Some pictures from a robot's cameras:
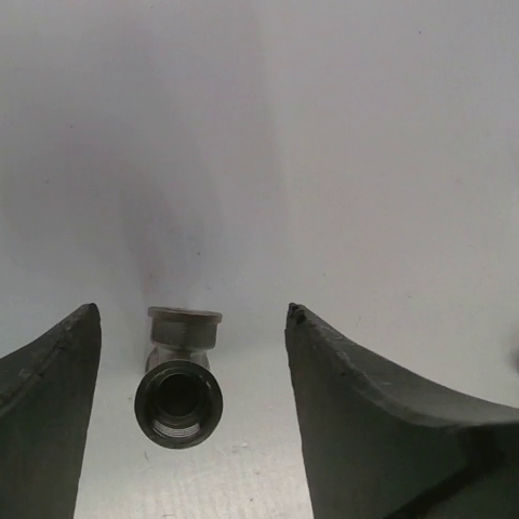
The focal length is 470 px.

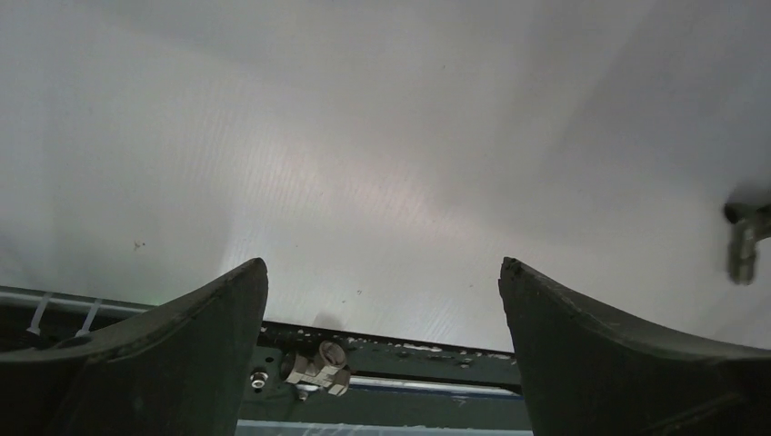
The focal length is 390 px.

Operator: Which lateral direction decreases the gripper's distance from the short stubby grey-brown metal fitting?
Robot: right
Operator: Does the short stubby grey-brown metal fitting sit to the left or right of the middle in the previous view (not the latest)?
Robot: left
